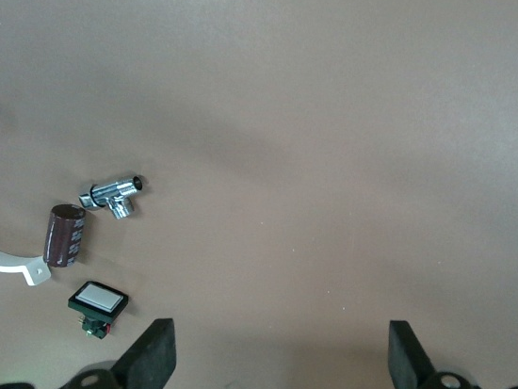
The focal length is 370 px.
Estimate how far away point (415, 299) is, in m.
0.380
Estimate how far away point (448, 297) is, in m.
0.376
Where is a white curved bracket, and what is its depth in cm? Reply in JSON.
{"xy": [36, 271], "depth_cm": 39.2}
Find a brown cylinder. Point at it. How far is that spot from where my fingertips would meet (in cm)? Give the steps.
Where the fingertips would meet: at (281, 340), depth ≈ 16.4 cm
Brown cylinder: at (66, 222), depth ≈ 35.9 cm
Ahead = object depth - fingertip depth = 35.9 - 16.4 = 19.5 cm
Right of the fingertips ≈ -22.6 cm
Down from the fingertips ≈ -4.3 cm
Straight-line distance = √(ahead² + right² + down²) = √(19.5² + (-22.6)² + (-4.3)²) = 30.2 cm
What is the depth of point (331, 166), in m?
0.343
